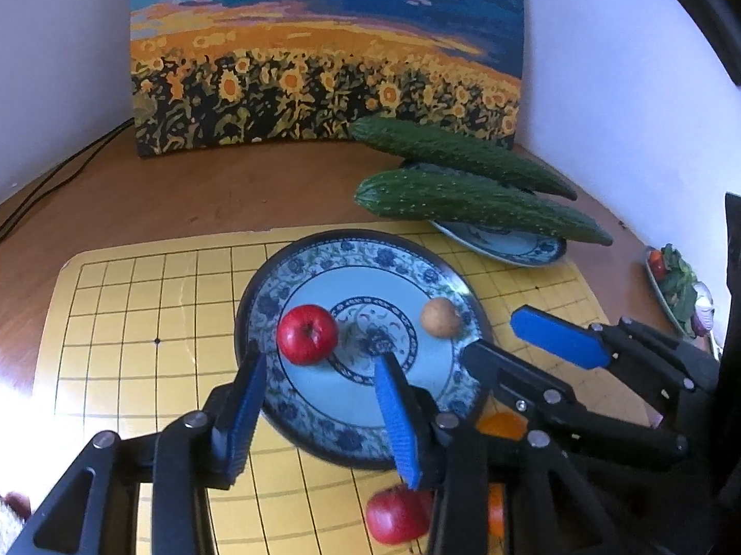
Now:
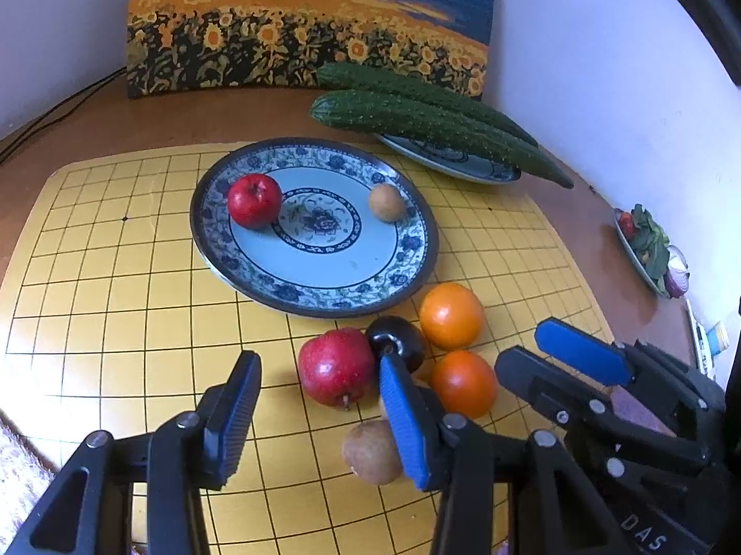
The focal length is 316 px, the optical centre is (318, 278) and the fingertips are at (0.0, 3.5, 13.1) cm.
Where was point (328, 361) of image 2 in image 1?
[396, 520]
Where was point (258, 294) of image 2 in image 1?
[321, 449]
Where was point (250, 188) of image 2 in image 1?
[303, 328]
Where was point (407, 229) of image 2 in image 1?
[463, 341]
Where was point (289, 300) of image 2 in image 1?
[352, 450]
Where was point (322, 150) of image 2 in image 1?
[369, 243]
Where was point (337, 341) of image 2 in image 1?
[404, 498]
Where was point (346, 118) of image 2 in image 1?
[397, 207]
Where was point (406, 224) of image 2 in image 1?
[461, 334]
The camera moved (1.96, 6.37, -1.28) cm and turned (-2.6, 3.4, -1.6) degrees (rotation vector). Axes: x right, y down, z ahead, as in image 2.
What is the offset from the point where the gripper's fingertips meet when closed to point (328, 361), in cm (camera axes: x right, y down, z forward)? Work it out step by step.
Same point in image 1: (396, 520)
Lens distortion: too large to triangulate
Depth by eye: about 11.5 cm
Right of the camera = (x - centre x) * depth / focal length = (328 - 318) * 11.5 / 316 = 0.4 cm
Down from the camera = (y - centre y) * depth / focal length = (361 - 278) * 11.5 / 316 = 3.0 cm
From the fingertips = (right, down, depth) - fingertips = (0.4, 3.0, 11.5) - (0.0, 3.5, 13.1) = (0.4, -0.5, -1.6) cm
Would closing now pinch that exact spot? yes
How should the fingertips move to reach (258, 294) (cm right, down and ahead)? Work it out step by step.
Same point in image 1: (321, 449)
Lens distortion: too large to triangulate
Depth by eye: about 14.1 cm
Right of the camera = (x - centre x) * depth / focal length = (258 - 318) * 14.1 / 316 = -2.7 cm
Down from the camera = (y - centre y) * depth / focal length = (294 - 278) * 14.1 / 316 = 0.7 cm
From the fingertips = (right, down, depth) - fingertips = (-2.7, 0.7, 14.1) - (0.0, 3.5, 13.1) = (-2.7, -2.8, 1.0) cm
Would closing now pinch that exact spot? no
